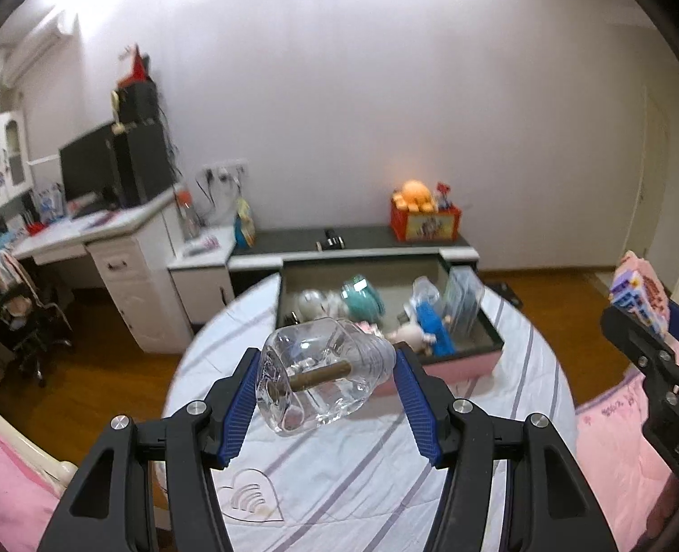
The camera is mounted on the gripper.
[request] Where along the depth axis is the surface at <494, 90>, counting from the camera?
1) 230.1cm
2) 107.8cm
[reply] 2
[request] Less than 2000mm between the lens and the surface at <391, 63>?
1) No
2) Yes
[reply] 2
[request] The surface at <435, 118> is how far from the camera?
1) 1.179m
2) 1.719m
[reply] 1
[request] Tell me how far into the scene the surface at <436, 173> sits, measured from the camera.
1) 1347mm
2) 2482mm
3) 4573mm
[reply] 1
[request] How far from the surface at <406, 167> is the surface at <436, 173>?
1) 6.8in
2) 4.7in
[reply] 1
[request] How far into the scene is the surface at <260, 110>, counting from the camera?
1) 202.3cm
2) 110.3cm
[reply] 2
